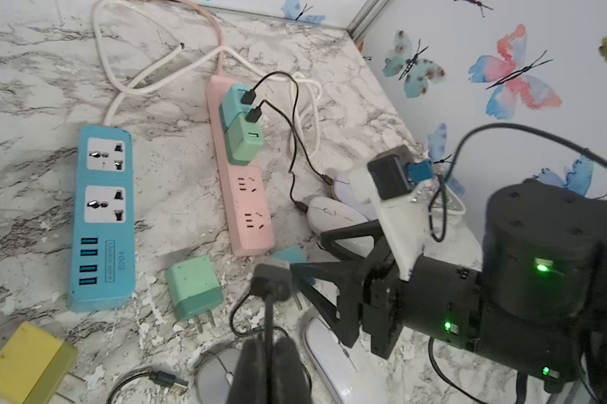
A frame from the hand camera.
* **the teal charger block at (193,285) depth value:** 325mm
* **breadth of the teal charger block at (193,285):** 44mm
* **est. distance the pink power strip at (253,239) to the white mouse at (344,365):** 151mm
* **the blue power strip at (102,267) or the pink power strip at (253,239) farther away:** The pink power strip
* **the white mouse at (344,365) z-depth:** 363mm
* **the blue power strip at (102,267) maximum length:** 160mm
